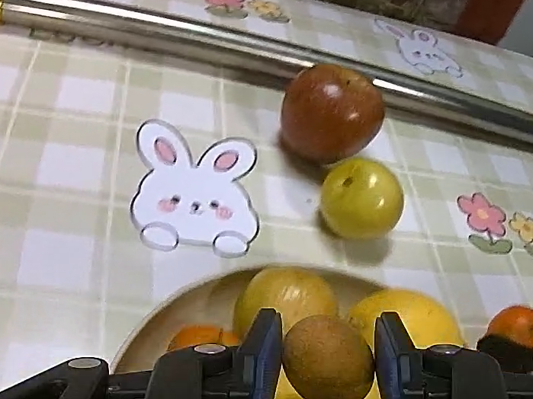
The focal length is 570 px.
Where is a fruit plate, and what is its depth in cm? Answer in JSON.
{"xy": [210, 301], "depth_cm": 24.6}
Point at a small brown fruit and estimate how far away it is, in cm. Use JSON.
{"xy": [328, 360], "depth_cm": 13.0}
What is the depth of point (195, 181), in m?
0.321
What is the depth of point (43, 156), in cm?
28.7
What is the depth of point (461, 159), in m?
0.441
